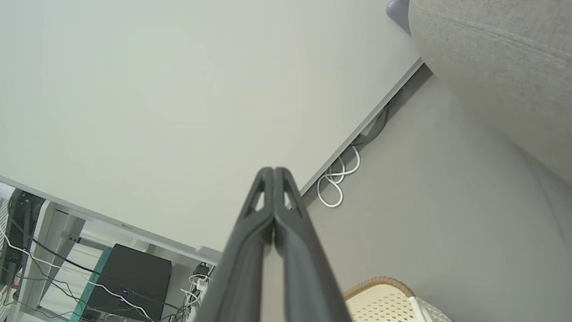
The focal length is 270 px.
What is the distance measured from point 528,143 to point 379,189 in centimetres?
45.0

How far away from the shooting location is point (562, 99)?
0.624 feet

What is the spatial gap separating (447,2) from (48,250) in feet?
4.795

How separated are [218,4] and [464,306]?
74.9cm

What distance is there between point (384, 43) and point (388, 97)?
147mm

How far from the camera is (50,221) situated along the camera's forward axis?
100.7cm

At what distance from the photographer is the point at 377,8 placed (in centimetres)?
63.5

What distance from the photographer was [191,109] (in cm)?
70.4

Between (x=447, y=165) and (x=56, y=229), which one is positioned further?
(x=56, y=229)

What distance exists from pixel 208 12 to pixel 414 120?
58.4 cm

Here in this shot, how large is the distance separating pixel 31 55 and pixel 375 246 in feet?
3.026

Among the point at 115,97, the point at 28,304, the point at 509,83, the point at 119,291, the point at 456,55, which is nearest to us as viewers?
the point at 509,83

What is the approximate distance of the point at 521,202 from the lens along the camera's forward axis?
1.506 ft

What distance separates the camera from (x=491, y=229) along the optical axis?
479mm

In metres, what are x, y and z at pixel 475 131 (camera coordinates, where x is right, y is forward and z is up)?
(0.403, 0.586, 0.063)

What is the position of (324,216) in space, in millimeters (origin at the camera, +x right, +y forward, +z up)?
(120, 873, -178)

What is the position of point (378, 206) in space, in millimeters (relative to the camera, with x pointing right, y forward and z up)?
(238, 713, -119)

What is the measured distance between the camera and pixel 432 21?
1.091ft

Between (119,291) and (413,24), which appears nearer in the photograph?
(413,24)

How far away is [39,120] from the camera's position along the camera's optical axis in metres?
0.661

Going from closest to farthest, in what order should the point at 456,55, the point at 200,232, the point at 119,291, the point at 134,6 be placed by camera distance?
the point at 456,55
the point at 134,6
the point at 200,232
the point at 119,291

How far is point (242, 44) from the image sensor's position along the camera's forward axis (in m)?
0.635

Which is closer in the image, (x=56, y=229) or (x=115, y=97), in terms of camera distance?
(x=115, y=97)
